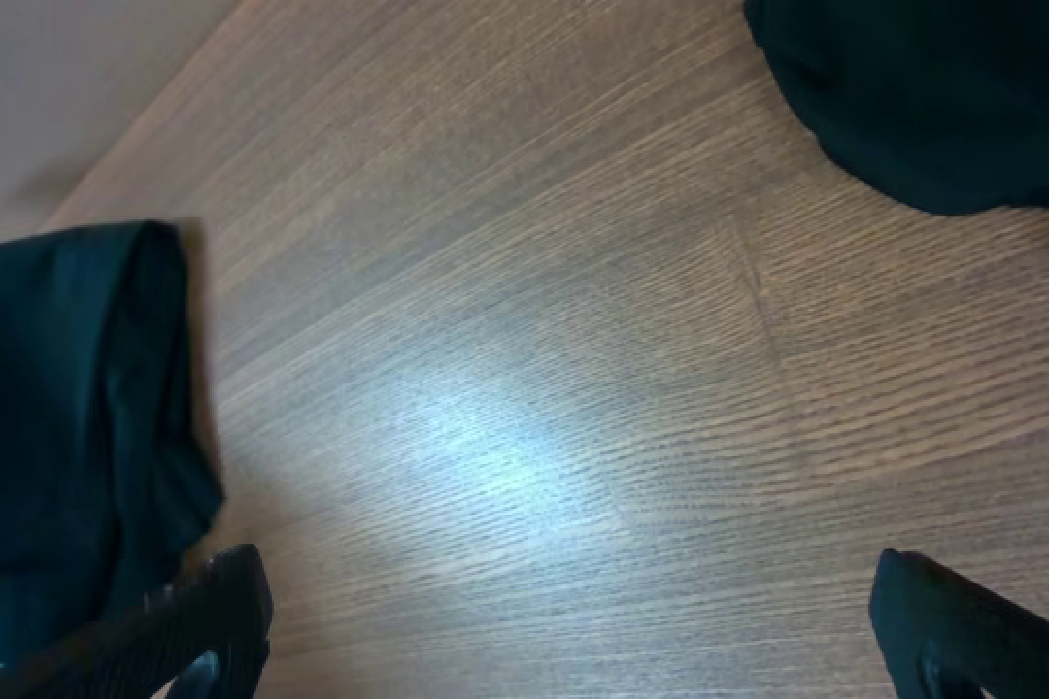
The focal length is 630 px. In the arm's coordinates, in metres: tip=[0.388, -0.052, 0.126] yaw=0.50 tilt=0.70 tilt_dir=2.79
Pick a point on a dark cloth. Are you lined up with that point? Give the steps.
Dark cloth: at (96, 496)
Spot straight below the gripper: (780, 479)
Error right in the image ≈ -0.399 m
Error up in the image ≈ -0.035 m
Image right, in the arm's axes = (cos(yaw), sin(yaw)) = (cos(0.50), sin(0.50)) = (0.878, 0.479)
Image up, in the arm's axes = (-sin(yaw), cos(yaw)) = (-0.479, 0.878)
Move = error right * image right + error up * image up = -0.399 * (0.878, 0.479) + (-0.035) * (-0.479, 0.878) = (-0.334, -0.222) m
Target = tip + move = (0.388, -0.052) + (-0.334, -0.222) = (0.054, -0.274) m
Distance to move = sqrt((-0.334)^2 + (-0.222)^2) = 0.401 m
Lined up (within 0.02 m)? 0.401 >= 0.02, so no
